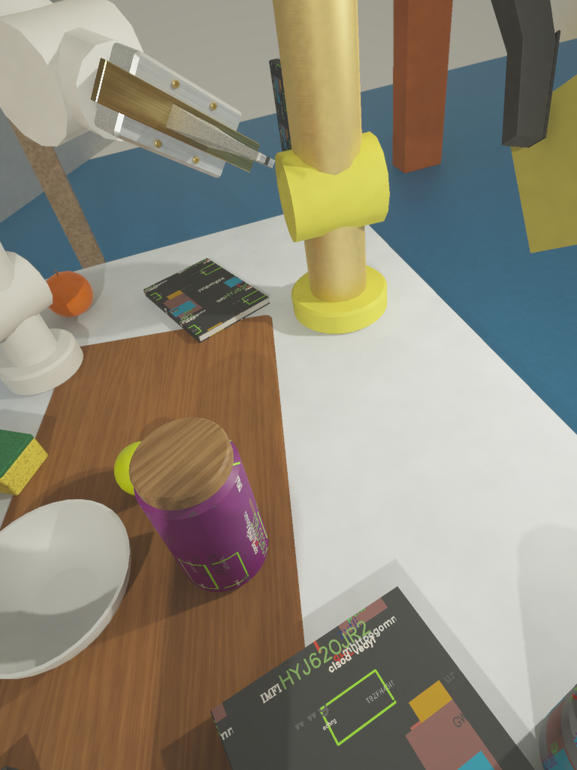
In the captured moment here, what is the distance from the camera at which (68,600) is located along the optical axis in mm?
433

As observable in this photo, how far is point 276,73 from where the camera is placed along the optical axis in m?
1.73

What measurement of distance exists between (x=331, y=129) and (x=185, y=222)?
8.945ft

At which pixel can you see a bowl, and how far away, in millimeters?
(58, 583), 446 millimeters

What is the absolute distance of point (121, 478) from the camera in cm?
47.4

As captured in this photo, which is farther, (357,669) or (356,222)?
(356,222)

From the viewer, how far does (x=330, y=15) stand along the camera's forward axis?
43.2 cm

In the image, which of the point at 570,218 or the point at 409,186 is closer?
the point at 570,218

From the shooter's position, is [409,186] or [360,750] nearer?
[360,750]

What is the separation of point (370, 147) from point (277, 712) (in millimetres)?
541

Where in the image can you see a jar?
[200,502]

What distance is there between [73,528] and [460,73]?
17.644 ft

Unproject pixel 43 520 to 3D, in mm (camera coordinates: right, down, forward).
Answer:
(-234, 129, 458)

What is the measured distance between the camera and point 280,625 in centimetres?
39.5

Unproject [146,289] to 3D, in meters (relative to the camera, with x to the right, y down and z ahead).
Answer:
(-0.234, -0.156, 0.788)

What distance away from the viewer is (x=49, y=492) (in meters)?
0.53

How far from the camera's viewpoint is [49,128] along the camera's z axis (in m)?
0.37

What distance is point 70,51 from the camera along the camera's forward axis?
1.084 ft

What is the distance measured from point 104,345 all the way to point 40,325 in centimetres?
9.7
